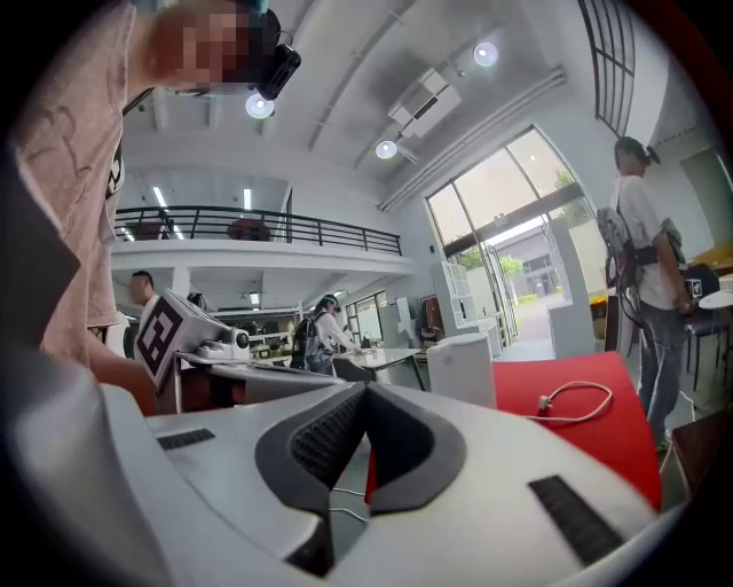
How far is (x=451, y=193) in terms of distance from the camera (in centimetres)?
355.7

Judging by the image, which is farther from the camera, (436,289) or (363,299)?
(363,299)

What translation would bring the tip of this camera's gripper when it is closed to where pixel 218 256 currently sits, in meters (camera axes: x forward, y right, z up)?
(1.961, -2.205, 0.576)

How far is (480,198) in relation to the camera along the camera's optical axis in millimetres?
3036

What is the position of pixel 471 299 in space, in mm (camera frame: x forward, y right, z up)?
(2783, 1838, -147)

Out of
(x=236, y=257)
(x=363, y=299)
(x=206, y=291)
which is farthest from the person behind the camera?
(x=363, y=299)

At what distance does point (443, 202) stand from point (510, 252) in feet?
6.439

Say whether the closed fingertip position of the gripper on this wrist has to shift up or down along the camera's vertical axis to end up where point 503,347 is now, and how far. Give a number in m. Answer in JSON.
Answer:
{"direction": "down", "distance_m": 0.970}

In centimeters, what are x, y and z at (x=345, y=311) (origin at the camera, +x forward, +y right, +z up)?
(627.5, -80.8, -72.8)

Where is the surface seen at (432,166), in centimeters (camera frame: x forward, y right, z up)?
(324.9, 146.0, 279.9)

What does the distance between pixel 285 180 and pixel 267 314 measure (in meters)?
2.878

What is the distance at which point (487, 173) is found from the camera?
280.3 centimetres

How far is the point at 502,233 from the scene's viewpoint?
9.097 ft

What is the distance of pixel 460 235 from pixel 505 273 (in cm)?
125.6

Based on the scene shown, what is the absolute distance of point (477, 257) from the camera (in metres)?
3.259

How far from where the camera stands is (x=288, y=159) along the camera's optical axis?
317.6 cm

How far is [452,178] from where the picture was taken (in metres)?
3.401

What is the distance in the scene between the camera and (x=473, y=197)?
316.4 cm

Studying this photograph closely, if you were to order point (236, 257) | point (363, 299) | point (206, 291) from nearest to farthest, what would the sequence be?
point (236, 257) → point (206, 291) → point (363, 299)

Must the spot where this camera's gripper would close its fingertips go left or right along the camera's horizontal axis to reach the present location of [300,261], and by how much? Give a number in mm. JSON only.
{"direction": "left", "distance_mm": 1111}

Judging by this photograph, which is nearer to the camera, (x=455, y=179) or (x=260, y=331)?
(x=260, y=331)

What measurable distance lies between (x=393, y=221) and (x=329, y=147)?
251.0 centimetres

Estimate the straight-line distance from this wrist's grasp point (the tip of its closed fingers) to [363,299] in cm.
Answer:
565.0

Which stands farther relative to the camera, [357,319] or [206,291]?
[357,319]

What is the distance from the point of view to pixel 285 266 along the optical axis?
2622 millimetres

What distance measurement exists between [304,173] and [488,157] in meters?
4.095

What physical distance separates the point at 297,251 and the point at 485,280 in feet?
11.910
